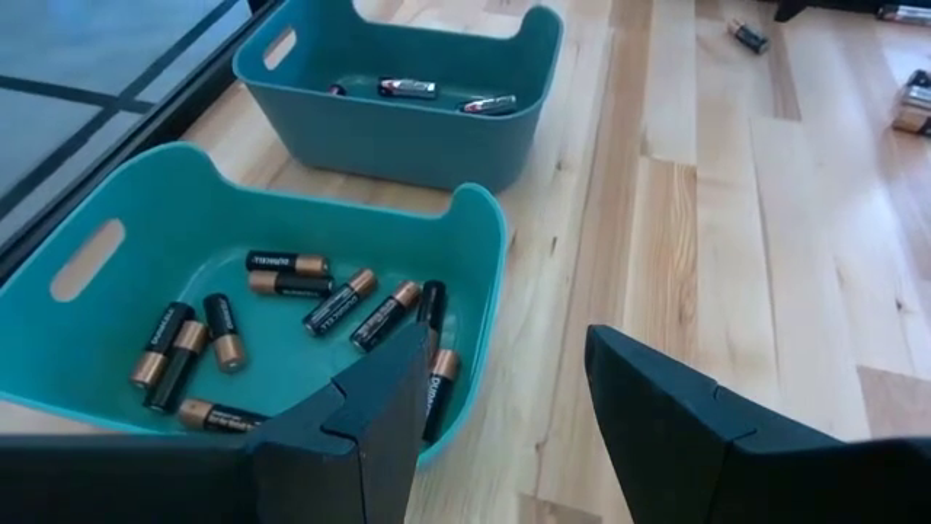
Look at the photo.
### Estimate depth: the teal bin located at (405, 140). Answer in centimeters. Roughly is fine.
30 centimeters

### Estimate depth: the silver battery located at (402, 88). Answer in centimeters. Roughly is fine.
40 centimeters

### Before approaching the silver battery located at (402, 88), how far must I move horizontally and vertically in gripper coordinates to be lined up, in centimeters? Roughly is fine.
Left: 7 centimeters, up: 6 centimeters

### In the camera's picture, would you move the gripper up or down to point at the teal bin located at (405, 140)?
Up

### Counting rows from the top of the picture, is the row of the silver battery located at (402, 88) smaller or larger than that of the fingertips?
Smaller

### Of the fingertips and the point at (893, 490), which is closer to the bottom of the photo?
The point at (893, 490)

